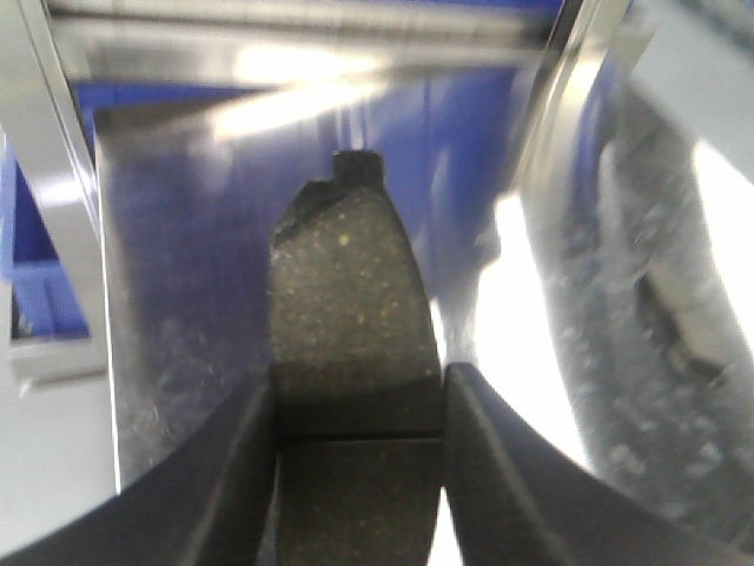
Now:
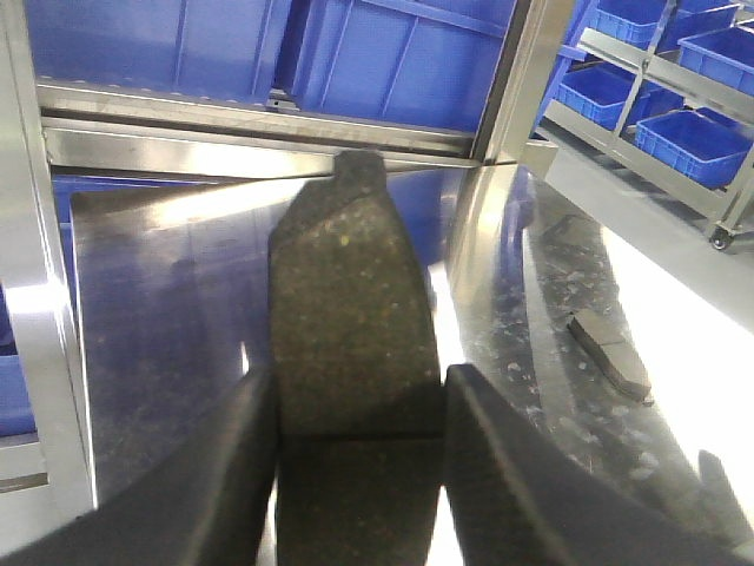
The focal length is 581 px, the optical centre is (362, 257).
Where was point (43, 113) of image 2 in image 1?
[53, 14]
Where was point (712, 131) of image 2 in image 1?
out of view
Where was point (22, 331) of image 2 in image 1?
[63, 244]
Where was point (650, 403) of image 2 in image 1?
[721, 384]
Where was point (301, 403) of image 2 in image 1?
moved
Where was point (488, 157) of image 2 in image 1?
[569, 48]
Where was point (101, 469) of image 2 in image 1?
[123, 448]
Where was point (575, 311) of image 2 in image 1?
[648, 263]
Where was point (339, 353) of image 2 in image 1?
moved
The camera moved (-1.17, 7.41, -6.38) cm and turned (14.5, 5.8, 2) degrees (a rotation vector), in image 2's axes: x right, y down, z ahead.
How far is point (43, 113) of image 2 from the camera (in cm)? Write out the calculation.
Match in image 1: (53, 14)
Lens distortion: small
With the camera's turn undone = (53, 14) rotated by (-14.5, -5.8, -2) degrees = (-8, 176)
Parallax in y = 176 - 113 = 63 px
Pixels from centre = 176 - 257 = -81 px
Depth = (focal length * move down - pixels from centre * move ahead) / parallax = (581 * 7.41 - (-81) * (-6.38)) / 63 = (4305.21 - 516.78) / 63 = 3788.43 / 63 = 60.1 cm
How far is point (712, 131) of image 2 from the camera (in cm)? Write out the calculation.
Match in image 1: out of view, so can't triangulate
Estimated depth ~ 278.5 cm
